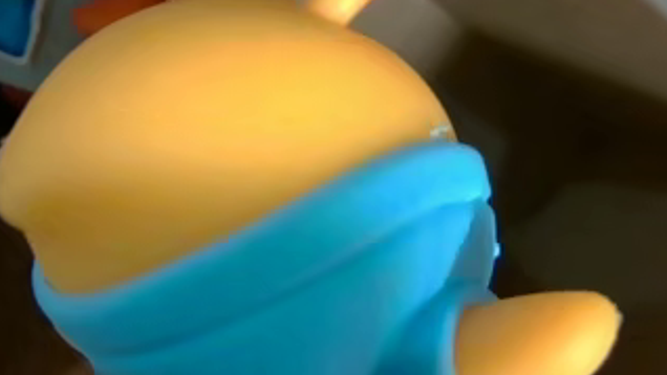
Q: I'm trying to tell which is farther from the camera, point (533, 183) or point (254, 172).
A: point (533, 183)
Q: Point (611, 260): less than 2.8in from camera? Write 1 for yes and 0 for no.
A: 0
Q: From the camera's point of view, is point (170, 306) more than 4in away? Write 1 for yes and 0 for no.
A: 0
Q: Point (538, 225) — depth in inches?
A: 7.0in
Q: What distance separates point (554, 235) from the camera in inches?
A: 6.8in
Q: Point (609, 206) is how far from the camera in inches?
A: 6.4in
